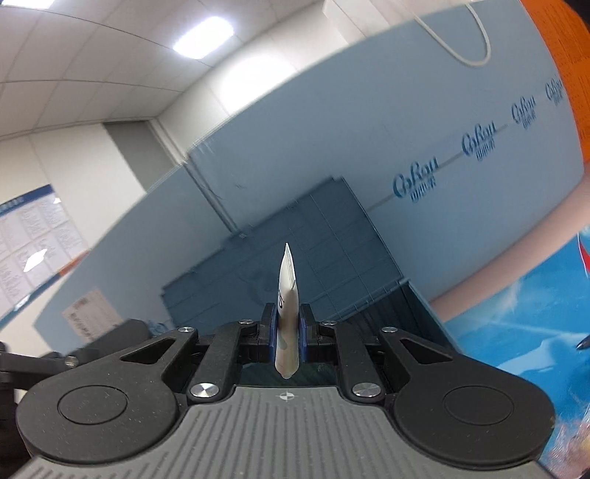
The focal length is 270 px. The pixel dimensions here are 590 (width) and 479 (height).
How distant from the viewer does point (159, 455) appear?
0.116 feet

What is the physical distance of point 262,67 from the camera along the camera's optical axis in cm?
326.8

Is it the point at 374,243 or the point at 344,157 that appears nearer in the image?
the point at 374,243

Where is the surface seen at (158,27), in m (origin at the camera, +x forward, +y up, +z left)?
(1.717, 1.966, 1.144)

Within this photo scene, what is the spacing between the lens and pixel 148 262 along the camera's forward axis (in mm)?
296

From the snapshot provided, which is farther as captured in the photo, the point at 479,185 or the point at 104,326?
the point at 104,326

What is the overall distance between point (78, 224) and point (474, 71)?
266.1cm

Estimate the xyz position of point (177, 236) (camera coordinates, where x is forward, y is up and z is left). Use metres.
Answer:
(0.284, 0.009, 0.116)

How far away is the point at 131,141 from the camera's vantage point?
308.4 cm

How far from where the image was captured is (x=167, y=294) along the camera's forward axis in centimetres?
24.7

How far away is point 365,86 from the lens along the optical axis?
0.203 metres

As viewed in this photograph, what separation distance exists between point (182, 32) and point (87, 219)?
2075mm

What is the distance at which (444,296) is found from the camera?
271 mm

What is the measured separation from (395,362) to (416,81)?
0.236 metres

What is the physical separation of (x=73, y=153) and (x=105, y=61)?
1.008 m

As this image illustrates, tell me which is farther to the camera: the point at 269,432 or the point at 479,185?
the point at 479,185

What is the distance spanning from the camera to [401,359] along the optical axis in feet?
0.225
